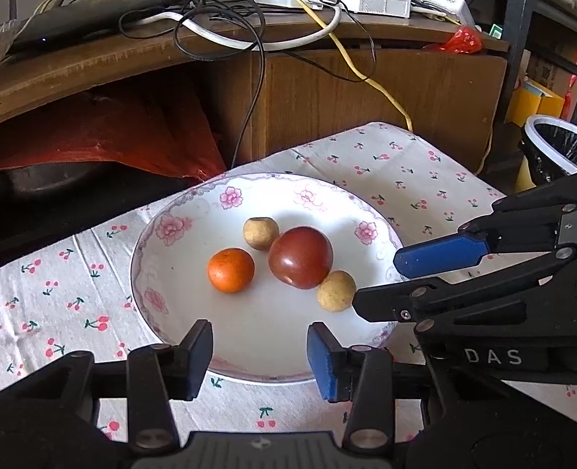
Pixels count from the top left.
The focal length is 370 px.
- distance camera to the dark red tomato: 22.1 centimeters
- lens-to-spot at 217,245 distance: 26.4 centimeters
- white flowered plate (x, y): 179,321
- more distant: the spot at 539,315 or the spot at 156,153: the spot at 156,153
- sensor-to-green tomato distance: can't see any green tomato
